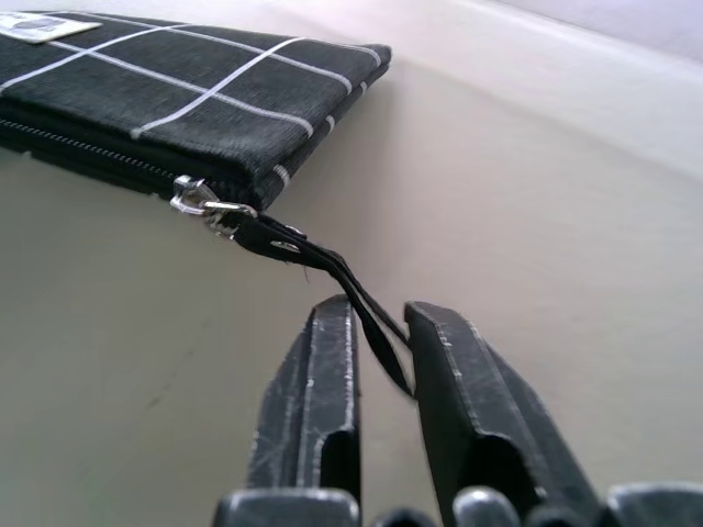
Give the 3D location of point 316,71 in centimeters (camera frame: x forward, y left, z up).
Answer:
(16.1, 1.1, 7.3)

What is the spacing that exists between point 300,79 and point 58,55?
0.089m

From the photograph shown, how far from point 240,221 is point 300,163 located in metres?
0.037

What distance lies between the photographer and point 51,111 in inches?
4.98

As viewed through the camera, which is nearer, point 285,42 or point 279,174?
point 279,174

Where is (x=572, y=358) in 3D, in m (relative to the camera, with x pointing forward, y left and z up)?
(0.127, -0.067, -0.028)

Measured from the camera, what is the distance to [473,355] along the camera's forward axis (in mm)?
71

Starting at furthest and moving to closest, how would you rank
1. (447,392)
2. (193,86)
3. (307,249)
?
(193,86) > (307,249) > (447,392)

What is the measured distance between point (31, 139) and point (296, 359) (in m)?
0.120

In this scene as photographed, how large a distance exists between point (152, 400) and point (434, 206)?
11.8 centimetres

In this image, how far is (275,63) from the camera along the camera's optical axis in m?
0.165

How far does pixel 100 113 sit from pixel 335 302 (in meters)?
0.094

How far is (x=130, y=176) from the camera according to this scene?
122 mm

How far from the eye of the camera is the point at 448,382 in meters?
0.067

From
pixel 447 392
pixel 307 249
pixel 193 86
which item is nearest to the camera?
pixel 447 392

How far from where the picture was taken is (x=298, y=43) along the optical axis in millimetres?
181

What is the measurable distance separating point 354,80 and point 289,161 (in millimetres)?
54

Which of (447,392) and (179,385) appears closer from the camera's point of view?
(447,392)

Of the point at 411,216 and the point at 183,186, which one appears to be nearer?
the point at 183,186

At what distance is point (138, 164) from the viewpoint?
4.68 inches

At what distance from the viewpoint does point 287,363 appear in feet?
0.226

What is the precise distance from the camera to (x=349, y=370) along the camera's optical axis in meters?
0.066

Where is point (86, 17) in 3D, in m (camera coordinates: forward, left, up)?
(0.187, 0.115, 0.110)
